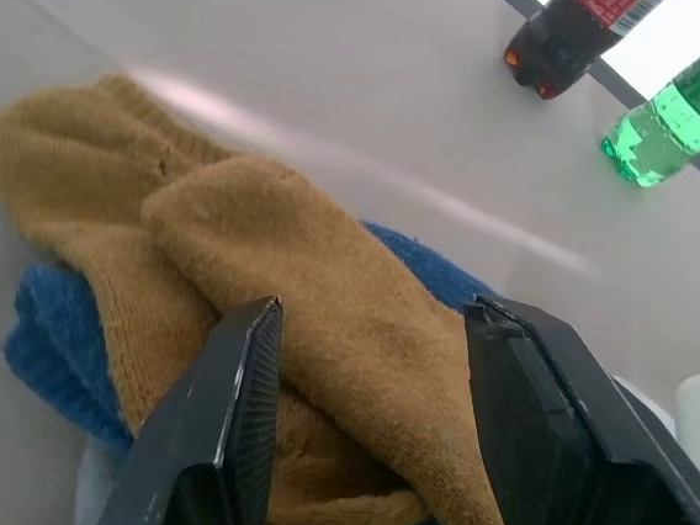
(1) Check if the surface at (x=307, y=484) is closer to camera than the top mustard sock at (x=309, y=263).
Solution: Yes
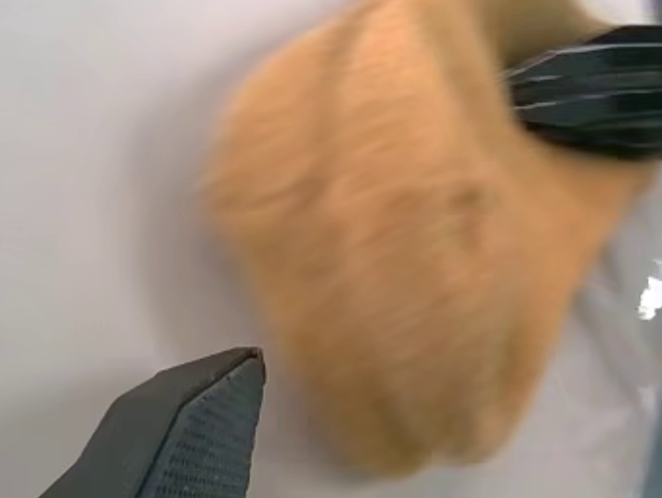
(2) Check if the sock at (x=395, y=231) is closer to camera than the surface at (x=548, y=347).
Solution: Yes
